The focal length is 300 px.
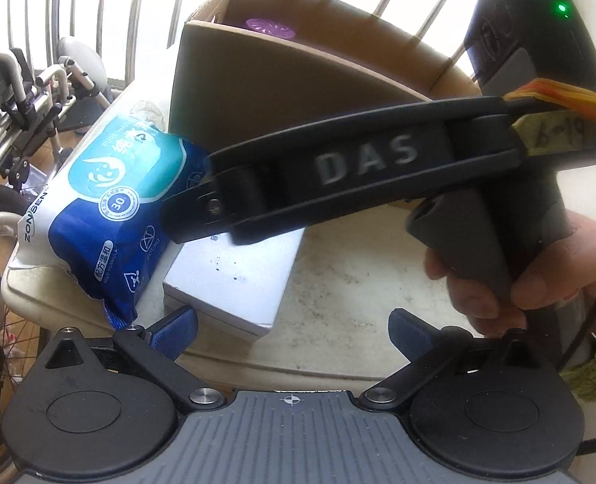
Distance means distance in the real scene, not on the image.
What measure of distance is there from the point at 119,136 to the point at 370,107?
0.510 ft

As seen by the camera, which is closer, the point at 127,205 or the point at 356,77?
the point at 127,205

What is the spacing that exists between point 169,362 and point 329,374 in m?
0.124

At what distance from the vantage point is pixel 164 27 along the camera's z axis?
554 mm

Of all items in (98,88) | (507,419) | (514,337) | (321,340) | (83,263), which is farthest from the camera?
(98,88)

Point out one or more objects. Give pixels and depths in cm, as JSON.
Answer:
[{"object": "wipes pack", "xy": [106, 201], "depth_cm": 11.5}, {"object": "bench", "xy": [356, 273], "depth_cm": 22.2}]

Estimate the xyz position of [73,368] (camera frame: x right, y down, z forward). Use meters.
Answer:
(-0.062, 0.035, 0.059)

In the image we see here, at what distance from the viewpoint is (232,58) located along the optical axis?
0.457 feet

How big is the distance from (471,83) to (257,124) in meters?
0.369

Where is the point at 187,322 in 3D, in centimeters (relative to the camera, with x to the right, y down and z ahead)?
(-4.8, 3.5, 11.9)

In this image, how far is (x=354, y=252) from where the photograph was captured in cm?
23.1

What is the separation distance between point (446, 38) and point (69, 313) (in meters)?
0.858

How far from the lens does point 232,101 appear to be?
16.6cm

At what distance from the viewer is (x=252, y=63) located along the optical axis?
0.474 feet

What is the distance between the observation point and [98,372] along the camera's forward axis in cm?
6.1

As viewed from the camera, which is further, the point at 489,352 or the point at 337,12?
the point at 337,12

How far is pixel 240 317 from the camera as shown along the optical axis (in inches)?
5.13

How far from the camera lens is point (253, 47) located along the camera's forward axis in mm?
135
